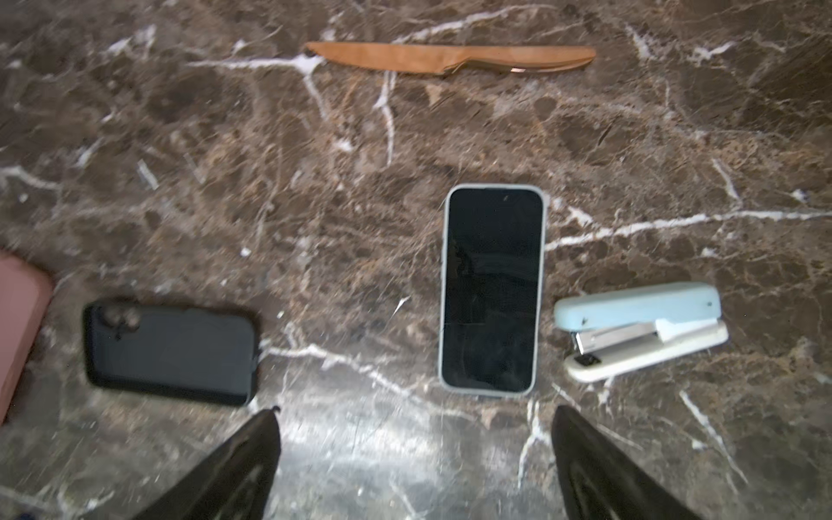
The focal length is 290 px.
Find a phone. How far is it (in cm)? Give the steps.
Position in the image: (495, 215)
Edges: (485, 394), (496, 184)
Size in pixels = √((496 - 485)² + (394 - 184)²) = 210 px
True size ≈ 15.2 cm
Distance = focal length · true size / size in pixels = 290 · 15.2 / 210 = 21.0 cm
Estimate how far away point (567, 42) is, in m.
0.216
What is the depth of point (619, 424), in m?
0.229
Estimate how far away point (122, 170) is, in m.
0.246
